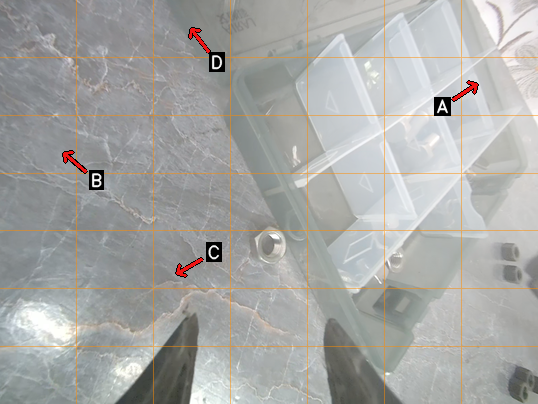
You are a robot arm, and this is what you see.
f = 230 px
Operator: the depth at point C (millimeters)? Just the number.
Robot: 142
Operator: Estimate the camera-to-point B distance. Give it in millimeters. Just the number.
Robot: 121
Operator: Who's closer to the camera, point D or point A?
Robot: point D
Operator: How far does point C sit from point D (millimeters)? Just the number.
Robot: 158
